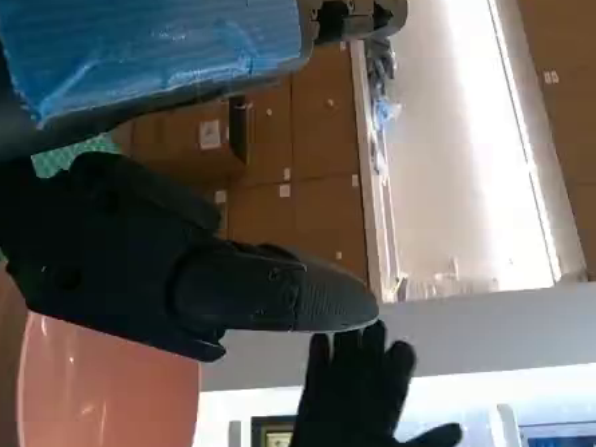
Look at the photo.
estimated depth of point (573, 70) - 183.8 centimetres.
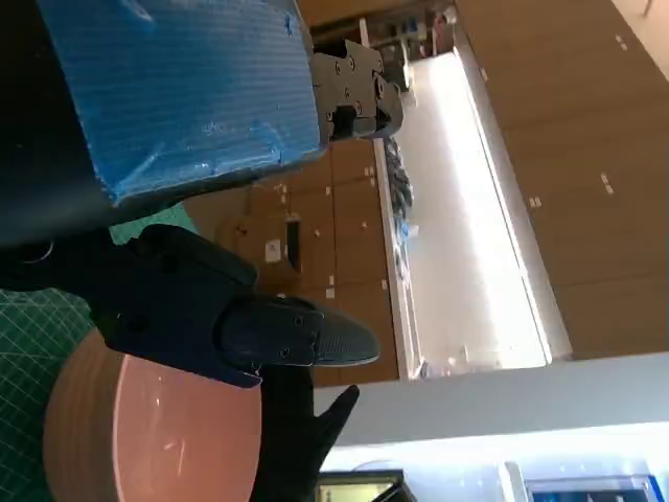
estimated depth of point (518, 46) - 248.9 centimetres.
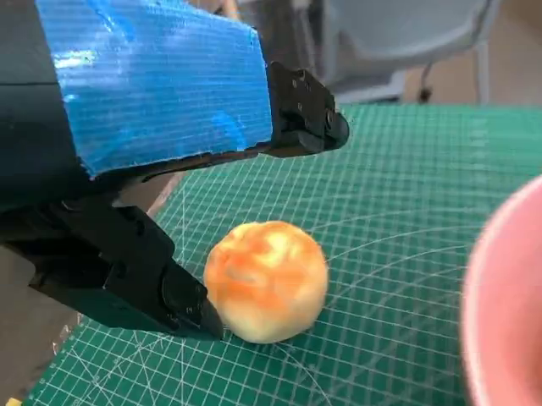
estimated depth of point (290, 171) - 31.2 centimetres.
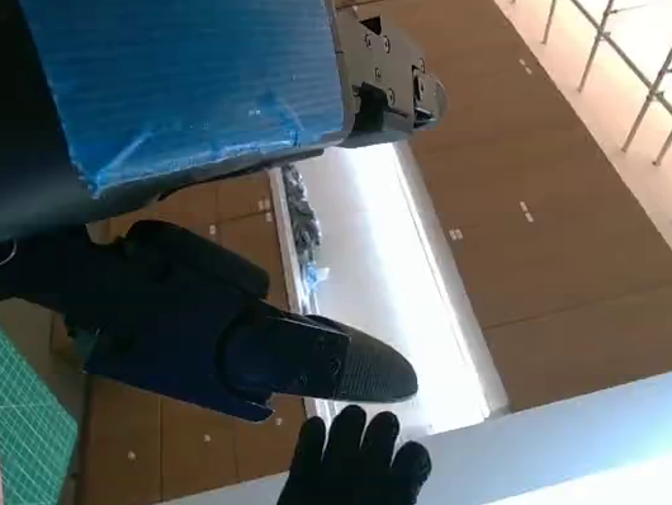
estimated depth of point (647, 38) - 290.1 centimetres.
